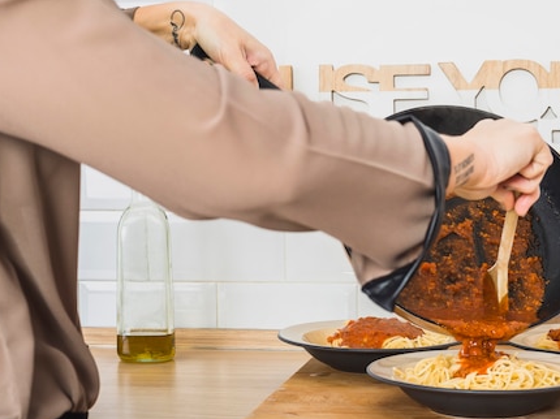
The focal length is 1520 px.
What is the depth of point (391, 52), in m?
2.264
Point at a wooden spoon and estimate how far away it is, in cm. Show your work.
Location: (504, 259)
Edge pixels: (499, 309), (509, 211)
Size in pixels = sqrt((509 - 499)^2 + (309 - 211)^2) = 99 px
Physical size: about 11.0 cm
Distance = focal length * physical size / size in pixels = 1520 * 11.0 / 99 = 168.9 cm
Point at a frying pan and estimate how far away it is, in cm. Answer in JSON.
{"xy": [546, 217], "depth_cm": 190.4}
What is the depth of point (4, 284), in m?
1.335
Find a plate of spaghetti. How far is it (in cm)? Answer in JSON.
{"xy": [489, 385], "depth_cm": 168.0}
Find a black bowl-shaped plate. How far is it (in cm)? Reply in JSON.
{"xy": [489, 397], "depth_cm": 161.6}
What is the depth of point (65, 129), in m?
1.212
